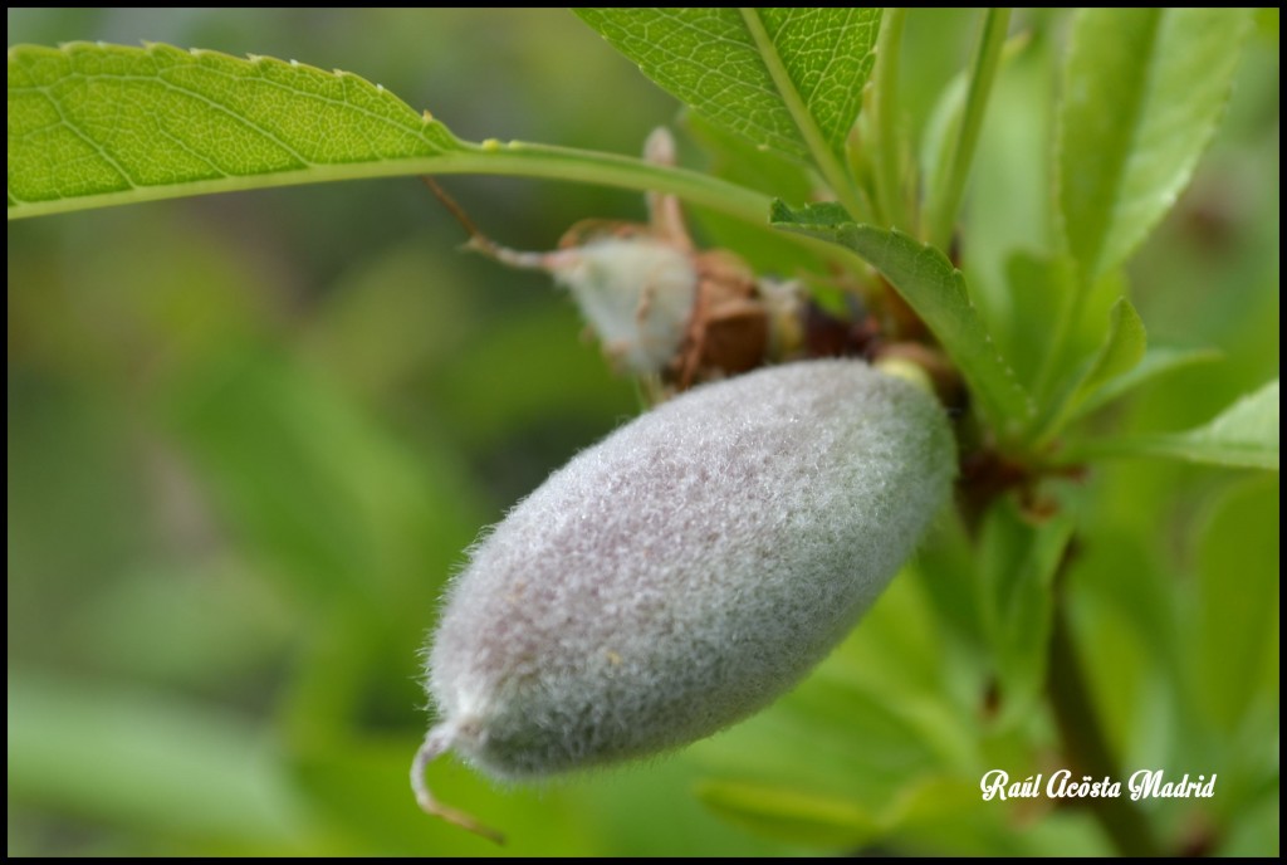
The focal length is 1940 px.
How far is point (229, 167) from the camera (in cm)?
9.1
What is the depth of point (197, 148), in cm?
9.1
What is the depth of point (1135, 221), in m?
0.105
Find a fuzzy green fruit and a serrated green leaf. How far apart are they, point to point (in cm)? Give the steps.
Fuzzy green fruit: at (684, 570), depth ≈ 8.3 cm
Serrated green leaf: at (255, 136), depth ≈ 9.0 cm
Offset in the image plane ≈ 2.8 cm
Depth offset = 9.0 - 8.3 = 0.7 cm
Straight-line distance = √(offset in the image plane² + depth offset²) = √(2.8² + 0.7²) = 2.9 cm
